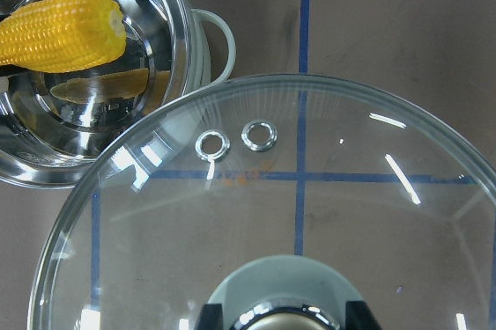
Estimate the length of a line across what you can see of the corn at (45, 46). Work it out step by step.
True size ≈ 5.0 cm
Endpoints: (38, 1), (50, 72)
Apparent size = √((50 − 38)² + (72 − 1)²) = 72 px
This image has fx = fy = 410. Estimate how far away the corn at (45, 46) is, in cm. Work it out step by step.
Distance = focal length × true size ÷ apparent size = 410 × 5.0 ÷ 72 = 28.5 cm
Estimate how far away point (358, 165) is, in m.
0.413
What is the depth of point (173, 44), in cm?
34.3
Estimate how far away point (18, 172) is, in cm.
35.0
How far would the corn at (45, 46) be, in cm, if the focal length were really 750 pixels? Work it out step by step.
Distance = focal length × true size ÷ apparent size = 750 × 5.0 ÷ 72 = 52.1 cm
